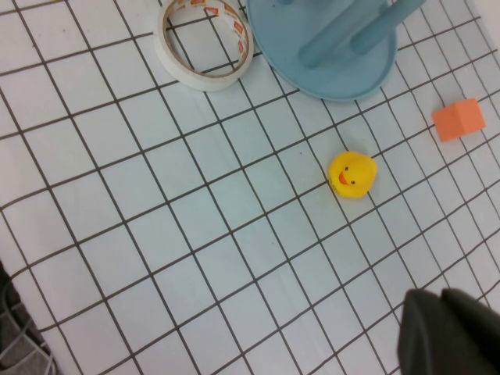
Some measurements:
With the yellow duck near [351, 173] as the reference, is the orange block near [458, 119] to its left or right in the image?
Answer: right
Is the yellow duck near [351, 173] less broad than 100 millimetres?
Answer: yes
